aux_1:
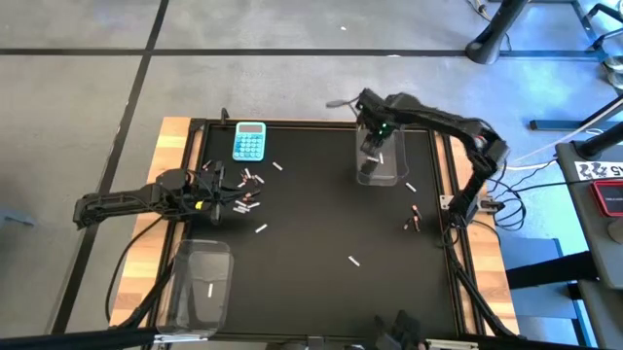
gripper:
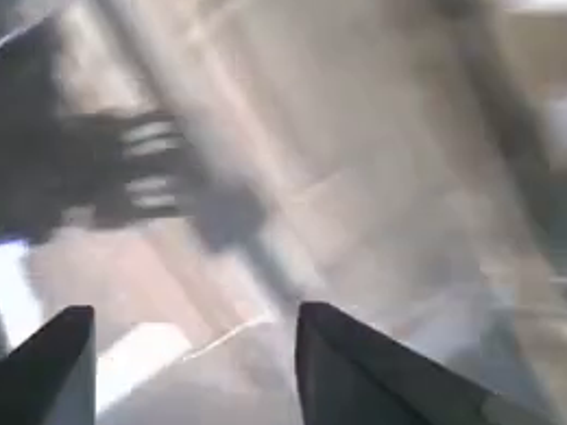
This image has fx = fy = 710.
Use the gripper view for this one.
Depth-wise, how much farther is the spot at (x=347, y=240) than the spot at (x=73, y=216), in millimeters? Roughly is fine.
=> About 35 mm further away.
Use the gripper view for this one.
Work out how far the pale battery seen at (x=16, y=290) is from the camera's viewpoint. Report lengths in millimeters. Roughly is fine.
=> Its depth is about 193 mm.
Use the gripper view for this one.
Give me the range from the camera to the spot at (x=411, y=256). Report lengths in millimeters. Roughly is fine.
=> 240 mm.
